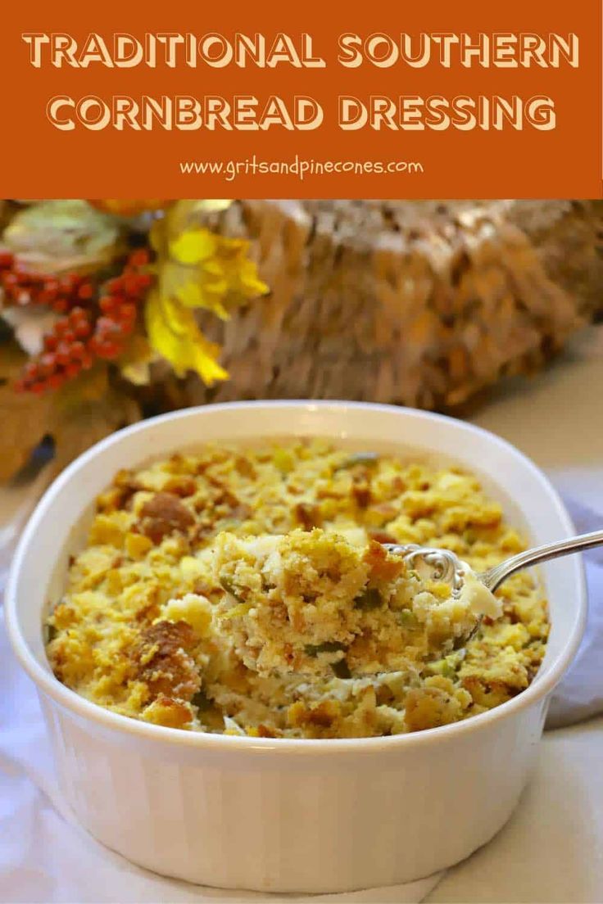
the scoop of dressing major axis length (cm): 9
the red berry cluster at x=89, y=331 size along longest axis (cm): 9
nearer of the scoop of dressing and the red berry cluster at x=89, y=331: scoop of dressing
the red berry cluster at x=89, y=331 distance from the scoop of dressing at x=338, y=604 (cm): 27
